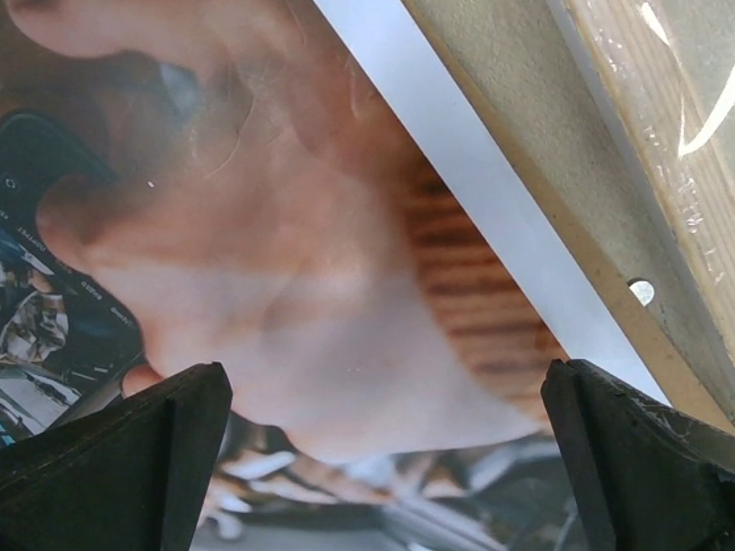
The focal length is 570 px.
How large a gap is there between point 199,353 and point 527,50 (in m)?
0.12

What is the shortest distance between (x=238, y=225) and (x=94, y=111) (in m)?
0.04

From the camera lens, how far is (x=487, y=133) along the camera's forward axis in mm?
134

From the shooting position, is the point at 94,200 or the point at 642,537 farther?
the point at 94,200

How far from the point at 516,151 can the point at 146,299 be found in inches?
4.40

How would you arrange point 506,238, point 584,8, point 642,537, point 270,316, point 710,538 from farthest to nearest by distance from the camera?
point 270,316, point 506,238, point 584,8, point 642,537, point 710,538

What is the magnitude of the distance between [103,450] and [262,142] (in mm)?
81

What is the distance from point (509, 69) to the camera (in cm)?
13.1

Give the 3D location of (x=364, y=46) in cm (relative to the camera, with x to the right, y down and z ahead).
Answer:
(0.0, -5.3, 13.1)

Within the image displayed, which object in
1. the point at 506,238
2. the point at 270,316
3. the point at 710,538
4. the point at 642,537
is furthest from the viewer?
the point at 270,316

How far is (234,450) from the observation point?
0.619 feet

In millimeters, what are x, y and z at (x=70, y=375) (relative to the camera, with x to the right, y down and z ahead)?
(-93, 31, 185)

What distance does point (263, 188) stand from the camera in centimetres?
15.0

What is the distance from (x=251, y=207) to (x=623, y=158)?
96mm

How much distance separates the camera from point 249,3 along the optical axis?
0.13 m

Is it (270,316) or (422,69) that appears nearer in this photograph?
(422,69)

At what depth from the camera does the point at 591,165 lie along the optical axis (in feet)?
0.45

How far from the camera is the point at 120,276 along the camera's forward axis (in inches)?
6.60

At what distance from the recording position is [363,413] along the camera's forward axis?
17.4 centimetres

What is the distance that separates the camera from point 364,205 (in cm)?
14.7

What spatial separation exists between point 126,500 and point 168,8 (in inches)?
4.19

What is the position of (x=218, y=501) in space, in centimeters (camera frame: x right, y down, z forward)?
(-5.1, 7.8, 19.9)

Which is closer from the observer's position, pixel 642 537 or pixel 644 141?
pixel 642 537
